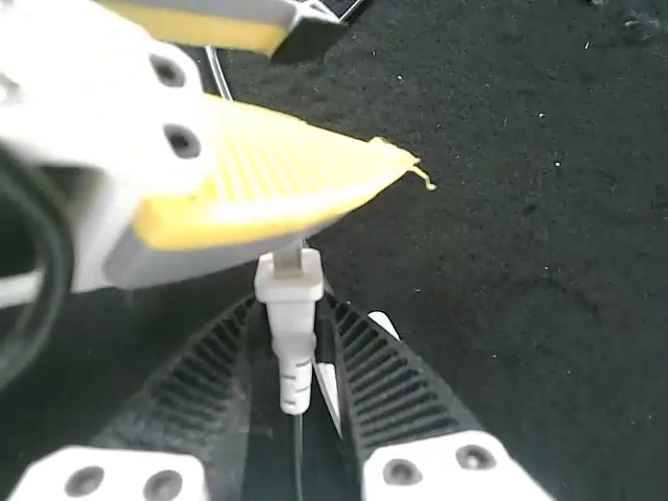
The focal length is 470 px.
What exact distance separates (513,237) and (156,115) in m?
0.16

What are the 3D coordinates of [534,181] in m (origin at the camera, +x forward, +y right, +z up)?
(0.194, 0.084, 0.025)

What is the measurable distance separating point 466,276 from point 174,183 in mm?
140

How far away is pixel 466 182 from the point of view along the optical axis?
0.19 meters

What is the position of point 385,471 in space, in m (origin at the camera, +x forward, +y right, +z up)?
(0.074, 0.009, -0.036)

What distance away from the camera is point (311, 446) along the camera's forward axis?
16.0 cm

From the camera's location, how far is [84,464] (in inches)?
2.87

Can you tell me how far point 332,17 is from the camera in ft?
0.36

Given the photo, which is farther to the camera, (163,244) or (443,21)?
(443,21)

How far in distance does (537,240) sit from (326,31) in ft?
0.41

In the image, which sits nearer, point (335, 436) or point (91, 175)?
point (91, 175)

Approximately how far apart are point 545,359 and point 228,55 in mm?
168

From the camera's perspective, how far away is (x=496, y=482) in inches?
2.83

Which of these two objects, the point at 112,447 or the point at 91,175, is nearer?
the point at 91,175

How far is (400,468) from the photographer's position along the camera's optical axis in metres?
0.08

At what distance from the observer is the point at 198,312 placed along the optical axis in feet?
0.54

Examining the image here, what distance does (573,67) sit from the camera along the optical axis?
20.9 cm
